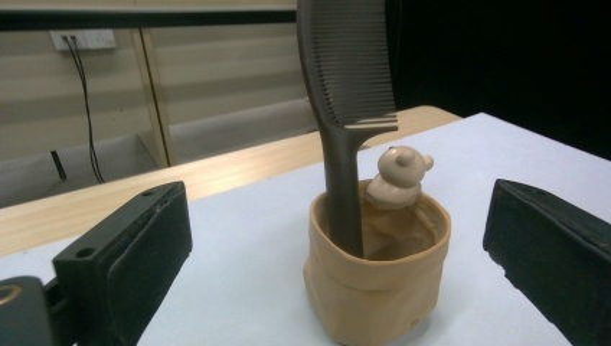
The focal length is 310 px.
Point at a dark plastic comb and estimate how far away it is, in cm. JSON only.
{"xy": [340, 25], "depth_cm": 16.6}
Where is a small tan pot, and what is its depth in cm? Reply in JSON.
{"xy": [372, 294], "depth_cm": 15.0}
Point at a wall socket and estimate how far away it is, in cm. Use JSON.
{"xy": [92, 39], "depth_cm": 99.7}
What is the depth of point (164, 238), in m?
0.078
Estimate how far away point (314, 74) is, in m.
0.164
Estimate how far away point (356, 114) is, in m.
0.171
